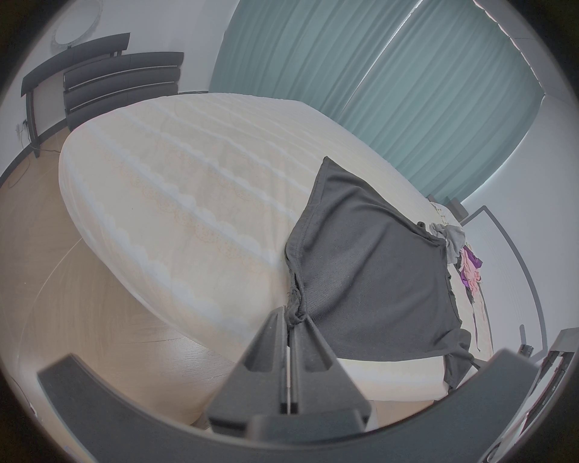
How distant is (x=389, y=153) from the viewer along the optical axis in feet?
4.372

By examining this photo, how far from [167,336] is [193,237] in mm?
459

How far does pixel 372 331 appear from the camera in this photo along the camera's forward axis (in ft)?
0.507

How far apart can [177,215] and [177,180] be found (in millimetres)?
56

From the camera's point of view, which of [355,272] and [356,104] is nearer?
[355,272]

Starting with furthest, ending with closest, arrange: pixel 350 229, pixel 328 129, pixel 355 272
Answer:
pixel 328 129
pixel 350 229
pixel 355 272

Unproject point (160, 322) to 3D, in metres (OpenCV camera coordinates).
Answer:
(-0.394, 0.278, 0.353)

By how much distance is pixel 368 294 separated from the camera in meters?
0.183

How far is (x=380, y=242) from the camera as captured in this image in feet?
0.845

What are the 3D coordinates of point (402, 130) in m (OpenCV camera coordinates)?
(1.105, -0.987, 1.145)

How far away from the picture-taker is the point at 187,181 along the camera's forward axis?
172 millimetres

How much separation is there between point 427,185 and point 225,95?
6.563ft

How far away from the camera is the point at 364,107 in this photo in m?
1.167

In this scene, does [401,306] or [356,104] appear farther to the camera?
[356,104]

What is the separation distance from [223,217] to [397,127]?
1.793 m

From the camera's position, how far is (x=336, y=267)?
182mm

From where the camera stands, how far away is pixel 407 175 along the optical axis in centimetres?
139.1

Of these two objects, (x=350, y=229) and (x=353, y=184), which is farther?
(x=353, y=184)

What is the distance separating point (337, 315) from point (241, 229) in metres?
0.142

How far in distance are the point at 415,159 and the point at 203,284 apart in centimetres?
195.3

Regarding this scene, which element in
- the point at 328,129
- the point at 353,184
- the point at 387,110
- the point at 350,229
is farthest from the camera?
the point at 387,110

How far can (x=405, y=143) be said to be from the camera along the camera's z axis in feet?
3.958

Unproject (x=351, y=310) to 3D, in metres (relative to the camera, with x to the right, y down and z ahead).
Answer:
(0.073, 0.091, 0.162)
